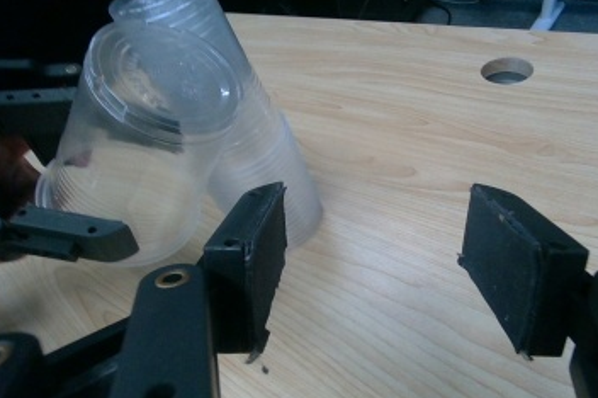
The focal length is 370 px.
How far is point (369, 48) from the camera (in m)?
0.473
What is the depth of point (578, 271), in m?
0.069
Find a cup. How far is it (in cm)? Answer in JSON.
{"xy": [153, 113], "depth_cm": 11.4}
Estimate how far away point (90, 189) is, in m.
0.143
